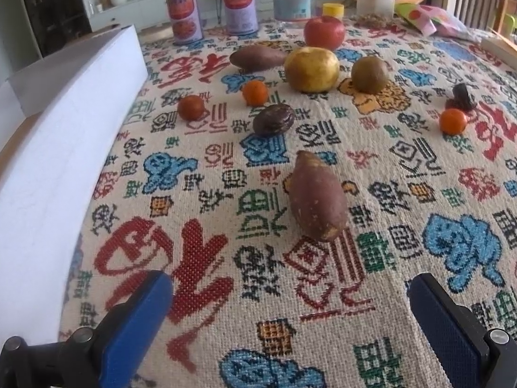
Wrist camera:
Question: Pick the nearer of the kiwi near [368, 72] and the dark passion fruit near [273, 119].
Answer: That's the dark passion fruit.

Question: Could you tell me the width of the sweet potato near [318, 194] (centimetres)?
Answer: Around 3.8 centimetres across.

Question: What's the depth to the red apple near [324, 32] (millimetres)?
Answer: Estimated at 392 millimetres.

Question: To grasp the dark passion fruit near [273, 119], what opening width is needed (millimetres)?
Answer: That'd be about 42 millimetres.

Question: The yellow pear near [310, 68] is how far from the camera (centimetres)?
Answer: It's about 30.5 centimetres away.

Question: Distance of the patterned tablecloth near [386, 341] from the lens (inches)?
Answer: Close to 6.0 inches.

